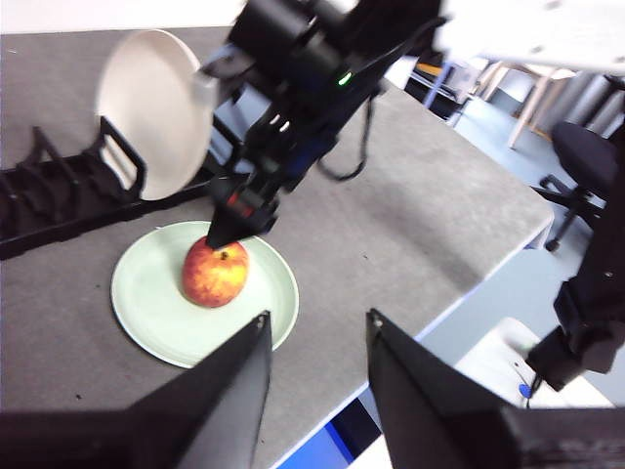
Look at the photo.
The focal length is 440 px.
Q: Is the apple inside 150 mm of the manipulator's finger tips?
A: Nope.
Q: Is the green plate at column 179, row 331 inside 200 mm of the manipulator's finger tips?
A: Nope.
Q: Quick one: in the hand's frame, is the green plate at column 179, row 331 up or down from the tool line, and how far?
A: 187 mm down.
